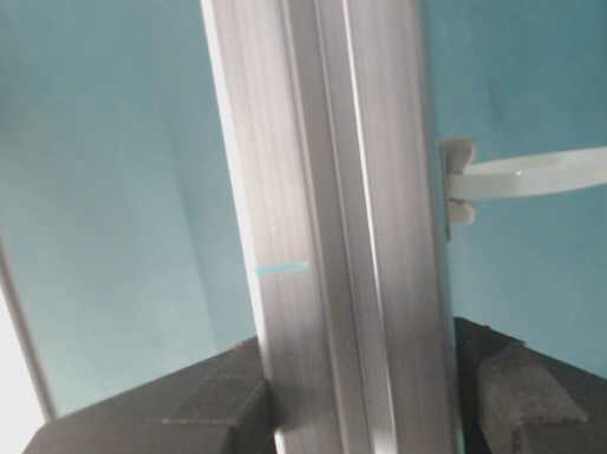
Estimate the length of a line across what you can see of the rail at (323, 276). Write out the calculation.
Real size ~ 3.1 cm
Edges: (249, 288), (444, 258)
Size in pixels = sqrt((444 - 249)**2 + (288 - 258)**2) = 197 px
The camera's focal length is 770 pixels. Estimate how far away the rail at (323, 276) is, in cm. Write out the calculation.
Distance = focal length * real size / size in pixels = 770 * 3.1 / 197 = 12.1 cm
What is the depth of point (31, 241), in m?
0.52
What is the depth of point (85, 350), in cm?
54.7
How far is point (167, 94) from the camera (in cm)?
48.0
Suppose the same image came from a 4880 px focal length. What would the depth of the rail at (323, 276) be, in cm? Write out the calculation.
Distance = focal length * real size / size in pixels = 4880 * 3.1 / 197 = 76.8 cm
